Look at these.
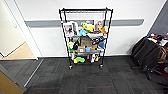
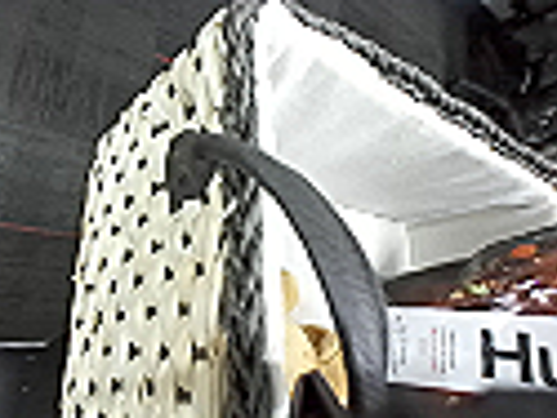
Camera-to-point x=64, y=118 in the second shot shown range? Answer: 75.3 centimetres.
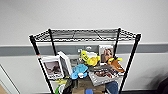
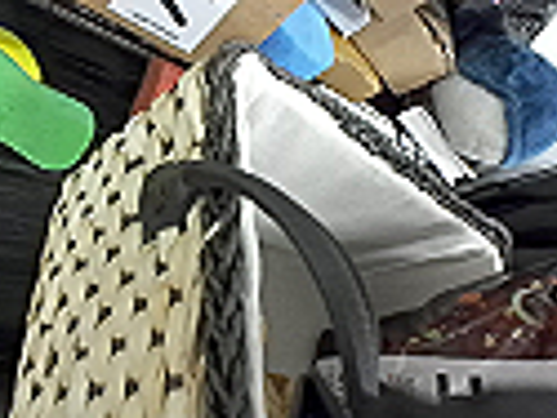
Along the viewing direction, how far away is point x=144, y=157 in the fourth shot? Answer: 17.9 centimetres.
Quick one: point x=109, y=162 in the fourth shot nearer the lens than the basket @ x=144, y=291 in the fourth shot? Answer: No.
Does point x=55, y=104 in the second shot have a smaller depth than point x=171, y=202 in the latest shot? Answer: No.
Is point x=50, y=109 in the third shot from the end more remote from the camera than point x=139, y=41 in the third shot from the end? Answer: No.
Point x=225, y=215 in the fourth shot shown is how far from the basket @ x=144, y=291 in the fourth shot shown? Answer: 4.3 centimetres.
